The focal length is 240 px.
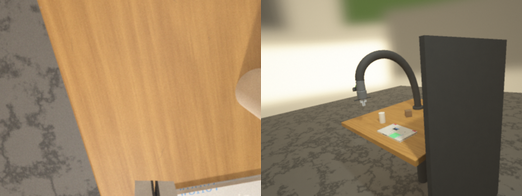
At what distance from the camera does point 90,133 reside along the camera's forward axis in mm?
256

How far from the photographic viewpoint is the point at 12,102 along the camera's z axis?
3.192 ft

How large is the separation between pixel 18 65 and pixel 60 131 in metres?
0.311

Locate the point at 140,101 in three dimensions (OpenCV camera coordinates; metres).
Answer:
(0.010, 0.004, 0.246)

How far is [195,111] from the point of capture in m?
0.250

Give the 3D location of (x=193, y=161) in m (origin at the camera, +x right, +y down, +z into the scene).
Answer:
(0.068, 0.069, 0.268)

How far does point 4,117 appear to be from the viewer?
0.992 m

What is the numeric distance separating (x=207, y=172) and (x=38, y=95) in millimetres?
833

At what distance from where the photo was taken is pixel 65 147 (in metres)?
1.038

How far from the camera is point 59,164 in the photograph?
106.3cm

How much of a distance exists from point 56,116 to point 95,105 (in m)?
0.799

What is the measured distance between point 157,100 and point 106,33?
0.081m

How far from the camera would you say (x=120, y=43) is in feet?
0.750

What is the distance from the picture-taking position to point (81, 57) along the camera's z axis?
23.2cm

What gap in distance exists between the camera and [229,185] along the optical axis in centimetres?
26.7

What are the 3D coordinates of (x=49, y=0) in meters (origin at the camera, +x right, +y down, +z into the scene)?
(-0.072, -0.087, 0.216)
